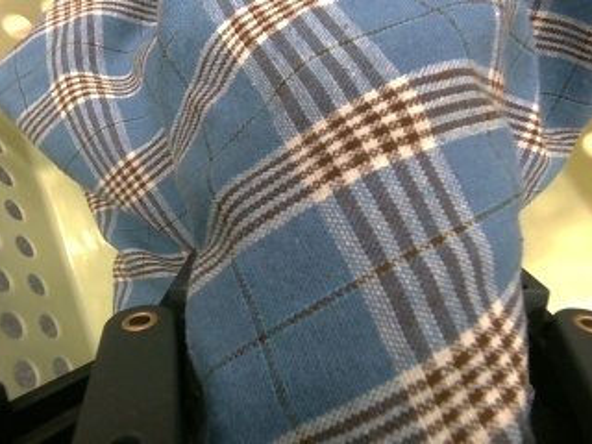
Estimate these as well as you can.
Distance (the spot at (367, 295), the spot at (430, 26)) (centimetres): 4.6
Distance (the spot at (39, 100), the spot at (272, 124)) (centimetres): 8.7
Distance (the spot at (128, 407), the spot at (67, 119)) (centimetres): 8.6
shallower of the spot at (128, 407) and the spot at (67, 119): spot at (128, 407)
relative depth the spot at (39, 100) wrt the spot at (367, 295) (centimetres): 5.8
